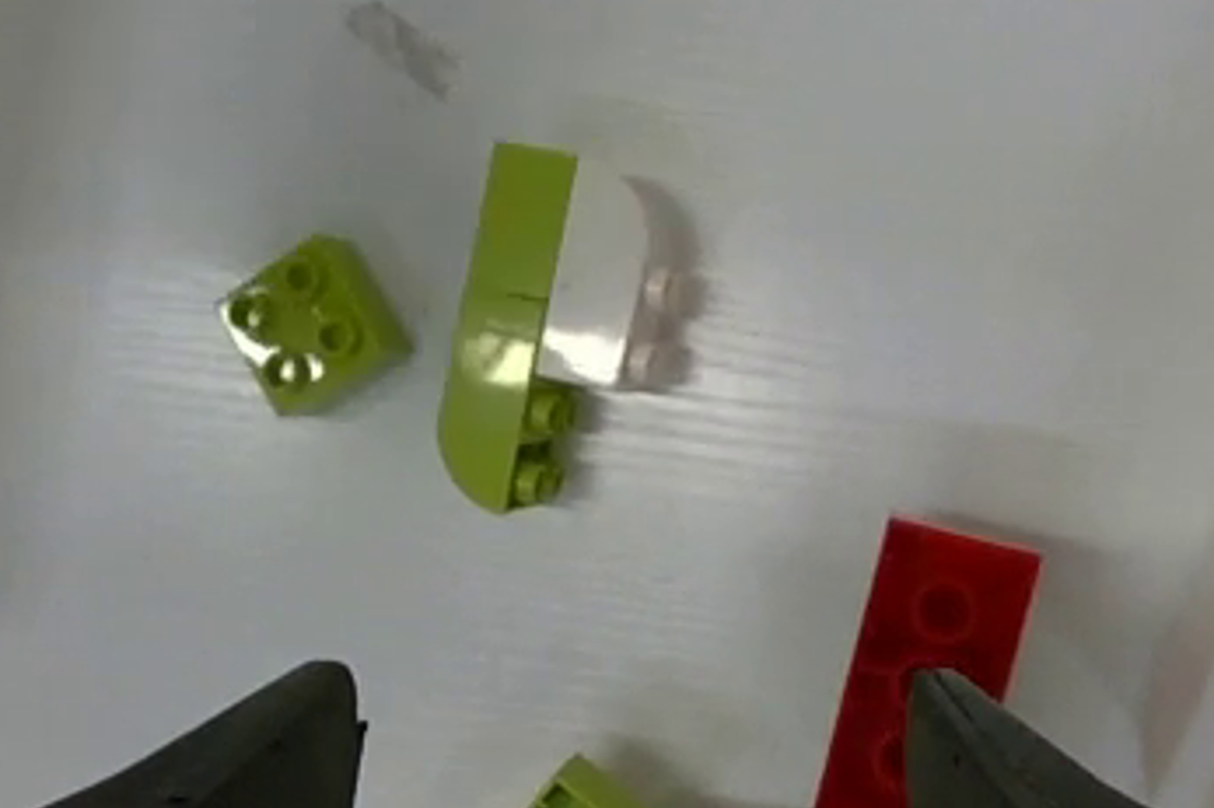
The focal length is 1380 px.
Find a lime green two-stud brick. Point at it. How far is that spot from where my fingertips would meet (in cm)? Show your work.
Where the fingertips would meet: pixel (624, 701), depth ≈ 14.9 cm
Lime green two-stud brick: pixel (316, 327), depth ≈ 31.7 cm
Ahead = object depth − fingertip depth = 31.7 − 14.9 = 16.8 cm
Right of the fingertips ≈ -7.8 cm
Down from the fingertips ≈ -6.5 cm
Distance = √(ahead² + right² + down²) = √(16.8² + (-7.8)² + (-6.5)²) = 19.6 cm
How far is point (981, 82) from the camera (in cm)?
30.6
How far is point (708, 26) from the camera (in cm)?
31.6
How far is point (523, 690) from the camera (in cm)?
33.7
